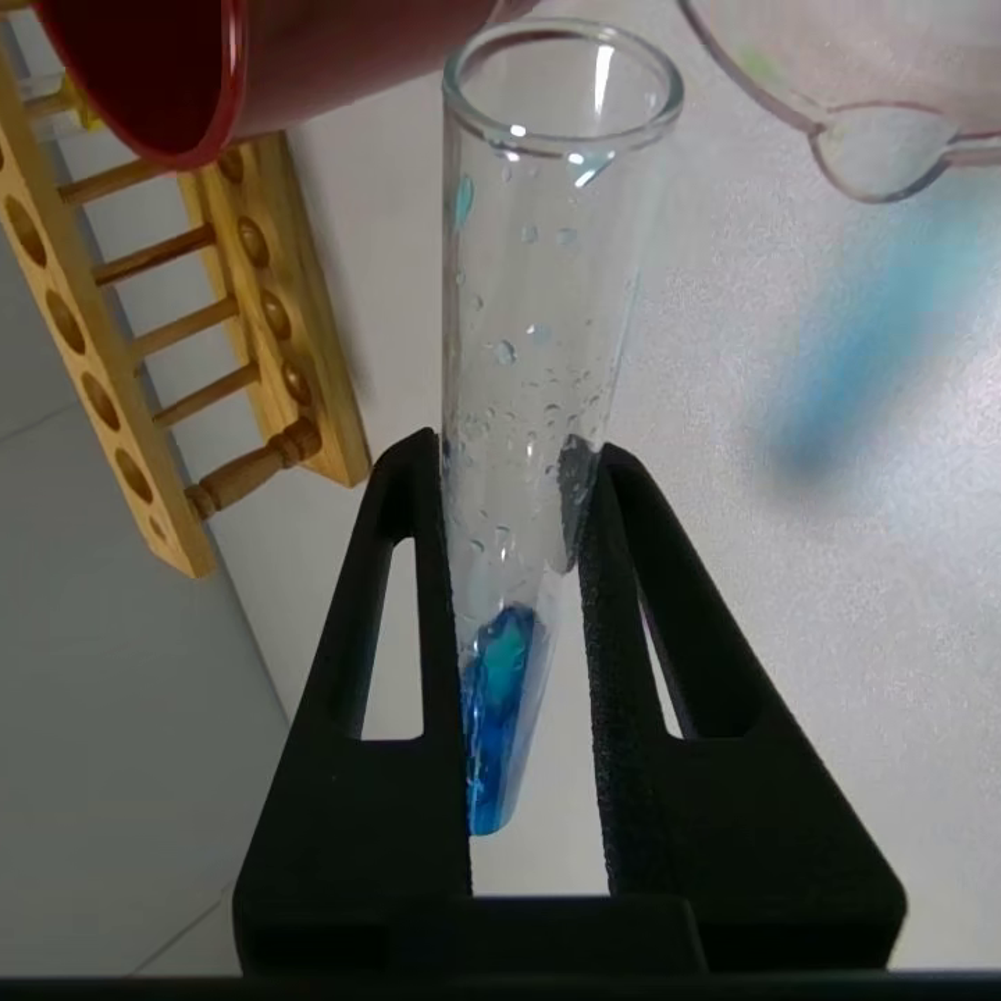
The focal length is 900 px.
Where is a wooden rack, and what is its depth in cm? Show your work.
Position in the image: (249, 234)
Endpoints: (37, 297), (296, 180)
Apparent size = √((296 − 37)² + (297 − 180)²) = 284 px
Physical size ≈ 9.3 cm
Depth = focal length × physical size / apparent size = 900 × 9.3 / 284 = 29.5 cm
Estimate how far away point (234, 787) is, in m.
0.688
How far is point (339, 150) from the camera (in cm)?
28.0
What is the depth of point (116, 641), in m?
0.584
